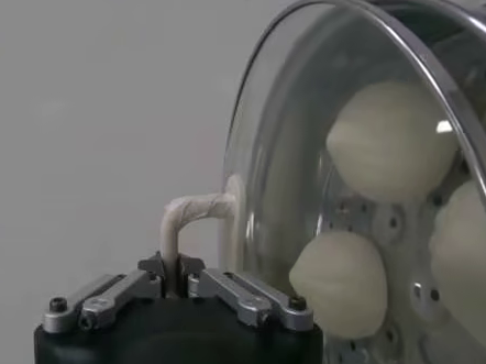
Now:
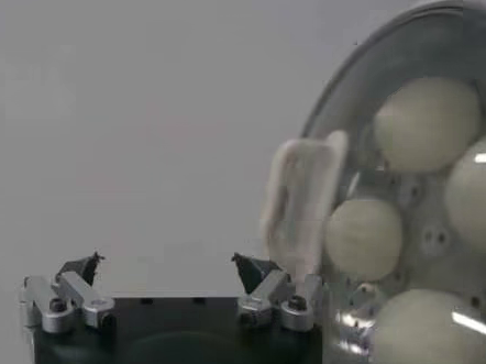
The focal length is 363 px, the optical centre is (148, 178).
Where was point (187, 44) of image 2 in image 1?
[97, 78]
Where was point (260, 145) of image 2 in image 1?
[206, 171]
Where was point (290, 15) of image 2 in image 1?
[205, 18]
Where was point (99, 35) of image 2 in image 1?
out of view
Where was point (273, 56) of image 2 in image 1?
[196, 68]
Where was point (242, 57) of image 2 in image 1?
[162, 78]
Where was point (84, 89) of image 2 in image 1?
out of view
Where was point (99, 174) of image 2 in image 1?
[35, 247]
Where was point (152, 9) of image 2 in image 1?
[49, 49]
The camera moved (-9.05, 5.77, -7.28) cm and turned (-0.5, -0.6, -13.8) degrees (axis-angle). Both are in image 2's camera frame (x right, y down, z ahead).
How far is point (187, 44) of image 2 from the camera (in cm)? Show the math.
Same point in image 1: (97, 78)
Lens distortion: small
With the camera's turn undone = (97, 78) rotated by (0.5, 0.6, 13.8) degrees = (126, 66)
Disparity in x = 126 − 187 = -61 px
Pixels from centre = 126 − 148 = -22 px
Depth = (focal length × move right − pixels from centre × move ahead) ÷ disparity = (363 × (-9.05) − (-22) × (-7.28)) ÷ (-61) = (-3285.15 − 160.16) ÷ (-61) = -3445.31 ÷ (-61) = 56.5 cm
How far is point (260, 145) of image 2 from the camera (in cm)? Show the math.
Same point in image 1: (206, 171)
Lens distortion: small
With the camera's turn undone = (206, 171) rotated by (0.5, 0.6, 13.8) degrees = (210, 182)
Disparity in x = 210 − 260 = -50 px
Pixels from centre = 210 − 148 = 62 px
Depth = (focal length × move right − pixels from centre × move ahead) ÷ disparity = (363 × (-9.05) − 62 × (-7.28)) ÷ (-50) = (-3285.15 − (-451.36)) ÷ (-50) = -2833.79 ÷ (-50) = 56.7 cm
